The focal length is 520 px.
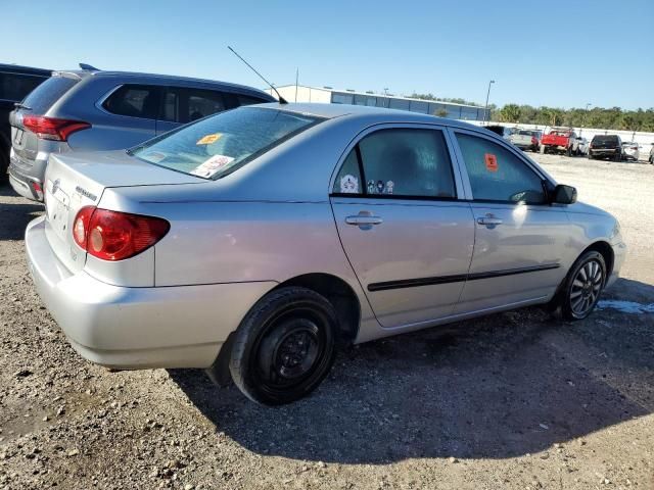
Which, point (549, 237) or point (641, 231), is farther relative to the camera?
point (641, 231)

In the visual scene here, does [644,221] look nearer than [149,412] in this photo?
No

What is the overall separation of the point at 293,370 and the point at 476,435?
41.5 inches

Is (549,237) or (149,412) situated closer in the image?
(149,412)

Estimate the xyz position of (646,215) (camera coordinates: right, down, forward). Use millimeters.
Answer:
(6738, -614, 11023)

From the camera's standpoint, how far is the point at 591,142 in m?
32.3

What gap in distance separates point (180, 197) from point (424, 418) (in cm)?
179

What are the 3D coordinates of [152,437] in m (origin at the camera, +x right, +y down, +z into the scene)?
(-0.85, 0.94, 2.55)

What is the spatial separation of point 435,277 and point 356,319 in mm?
611

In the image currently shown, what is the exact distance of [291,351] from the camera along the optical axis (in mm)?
2832

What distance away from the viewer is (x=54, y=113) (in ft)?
17.5

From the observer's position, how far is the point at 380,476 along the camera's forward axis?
8.02 ft

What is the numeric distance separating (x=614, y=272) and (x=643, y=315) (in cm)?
52

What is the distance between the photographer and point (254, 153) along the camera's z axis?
2.76m

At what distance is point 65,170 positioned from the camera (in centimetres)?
276

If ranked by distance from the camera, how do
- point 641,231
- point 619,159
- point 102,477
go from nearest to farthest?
point 102,477 → point 641,231 → point 619,159

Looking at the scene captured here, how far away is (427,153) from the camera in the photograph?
3.39 meters

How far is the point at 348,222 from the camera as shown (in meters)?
2.83

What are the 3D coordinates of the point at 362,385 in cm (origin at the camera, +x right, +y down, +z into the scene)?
(22, 86, 321)

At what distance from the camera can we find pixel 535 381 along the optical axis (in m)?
3.50

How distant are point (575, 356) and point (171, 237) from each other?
3.17 m

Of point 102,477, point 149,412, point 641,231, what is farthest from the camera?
point 641,231

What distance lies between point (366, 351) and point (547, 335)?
5.44ft
